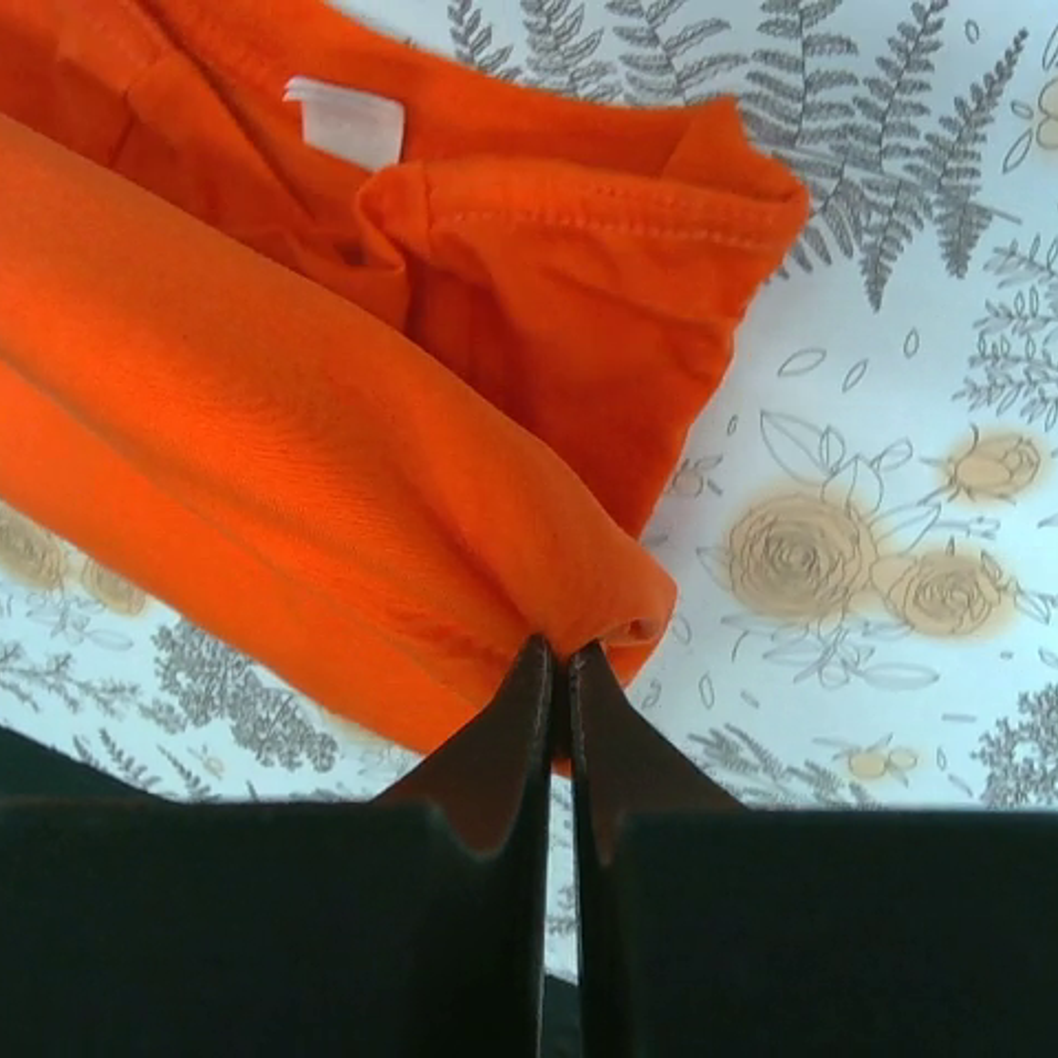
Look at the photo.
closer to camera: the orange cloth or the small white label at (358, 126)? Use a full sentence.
Of the two, the orange cloth and the small white label at (358, 126), the one nearest the camera is the orange cloth.
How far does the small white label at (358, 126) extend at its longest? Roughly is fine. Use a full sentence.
The maximum extent of the small white label at (358, 126) is roughly 1 inch.
